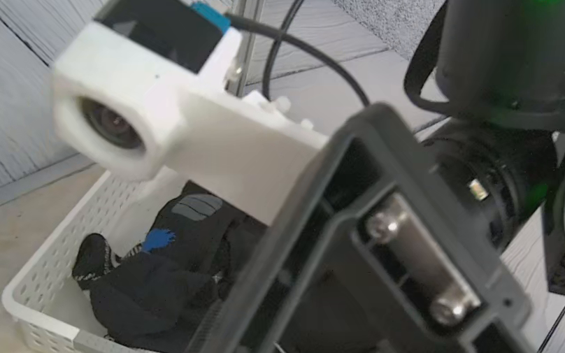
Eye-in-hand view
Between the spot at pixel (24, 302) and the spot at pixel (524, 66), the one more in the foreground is the spot at pixel (524, 66).
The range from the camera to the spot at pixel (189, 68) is 14.2 cm.
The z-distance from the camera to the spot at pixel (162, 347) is 41.4 cm.
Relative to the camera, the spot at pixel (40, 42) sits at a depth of 56.2 cm.
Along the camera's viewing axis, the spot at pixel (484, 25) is 14.3 cm out.
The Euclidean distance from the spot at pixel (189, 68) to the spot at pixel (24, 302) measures 37.6 cm.
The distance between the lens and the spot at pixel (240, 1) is 76.3 cm.
